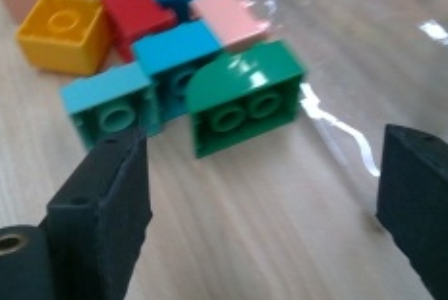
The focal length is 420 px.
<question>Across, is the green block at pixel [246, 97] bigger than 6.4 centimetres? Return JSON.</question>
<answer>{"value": false}</answer>
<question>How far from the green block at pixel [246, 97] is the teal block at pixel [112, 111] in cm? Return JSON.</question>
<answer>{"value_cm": 5.1}</answer>
